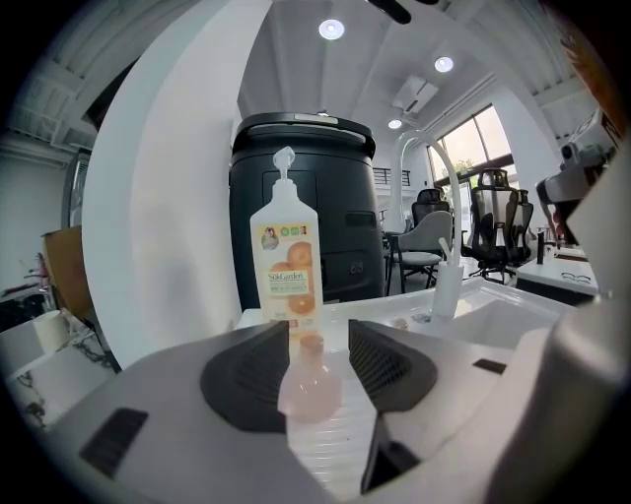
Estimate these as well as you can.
Question: How much distance separates the camera from the surface at x=316, y=322? Answer in centimetres. Roughly is fine. Reply in plain English.
Answer: About 21 centimeters from the camera.

Question: How far from the camera would you say the surface at x=380, y=140 is? Answer in centimetres. Roughly is fine. Reply in plain English.
Answer: Its depth is about 487 centimeters.

Question: Give me the depth of the surface at x=289, y=279. Answer in centimetres. Roughly is fine. Reply in plain English.
Answer: It's roughly 20 centimeters from the lens.

Question: The surface at x=336, y=289 closer than 30 centimeters to the lens?
Answer: no

